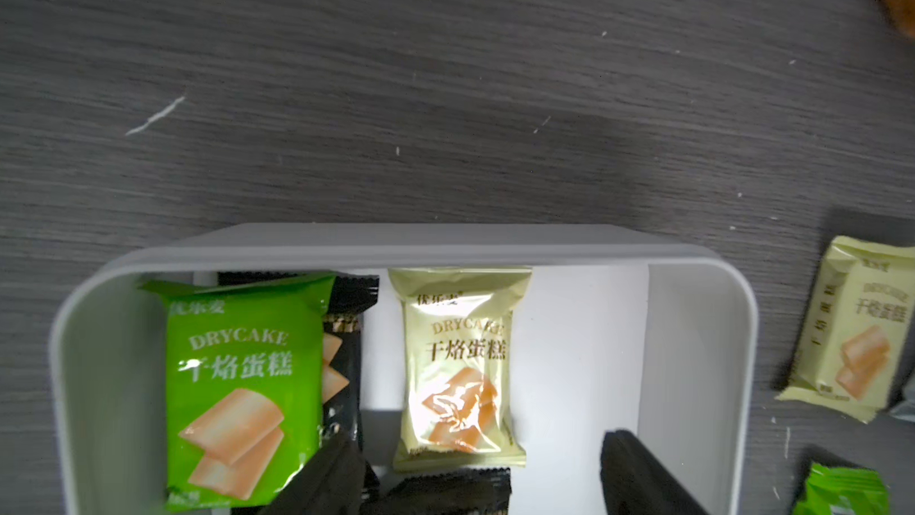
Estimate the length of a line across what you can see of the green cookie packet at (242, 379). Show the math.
Actual size ≈ 6.2 cm
Edge pixels: (238, 286), (248, 505)
Apparent size = √((248 − 238)² + (505 − 286)²) = 219 px
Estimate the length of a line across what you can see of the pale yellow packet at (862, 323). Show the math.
Actual size ≈ 4.5 cm
Edge pixels: (809, 306), (905, 338)
Apparent size = √((905 − 809)² + (338 − 306)²) = 101 px
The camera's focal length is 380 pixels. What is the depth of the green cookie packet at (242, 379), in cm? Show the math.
Depth = focal length × actual size / apparent size = 380 × 6.2 / 219 = 10.8 cm
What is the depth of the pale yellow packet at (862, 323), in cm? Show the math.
Depth = focal length × actual size / apparent size = 380 × 4.5 / 101 = 16.9 cm
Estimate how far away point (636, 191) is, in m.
0.162
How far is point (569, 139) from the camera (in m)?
0.155
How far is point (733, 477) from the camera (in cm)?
11.8
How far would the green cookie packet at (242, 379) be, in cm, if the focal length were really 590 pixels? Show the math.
Depth = focal length × actual size / apparent size = 590 × 6.2 / 219 = 16.7 cm
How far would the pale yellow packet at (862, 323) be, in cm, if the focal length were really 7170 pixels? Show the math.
Depth = focal length × actual size / apparent size = 7170 × 4.5 / 101 = 319.5 cm
